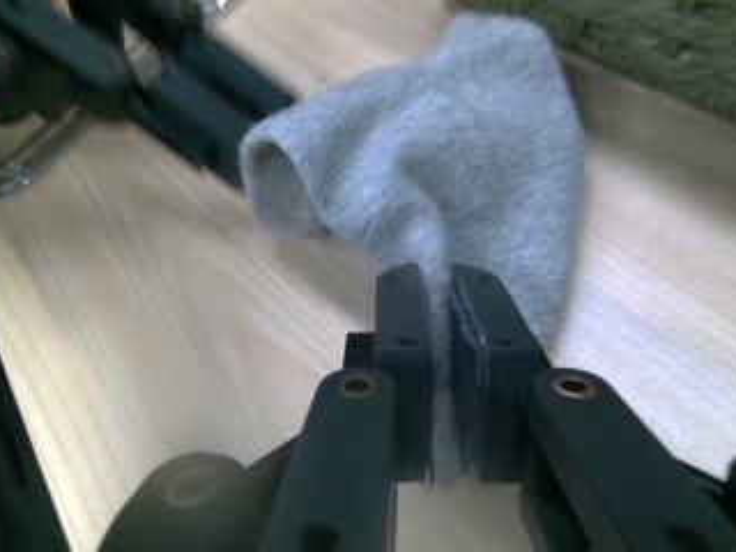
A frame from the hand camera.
Prompt: I'd like the distance from the camera to the surface at (235, 286). Use meters. Number only.
Response: 0.156

Prompt: What's the range from the camera to the surface at (175, 387)? Use meters. Number only.
Response: 0.148

Prompt: Any idea how far the surface at (90, 109) is from the surface at (645, 150)? Use meters. Number only.
Response: 0.140

Prompt: The surface at (205, 228) and the surface at (645, 150): which one is nearer to the camera?
Response: surface at (645, 150)

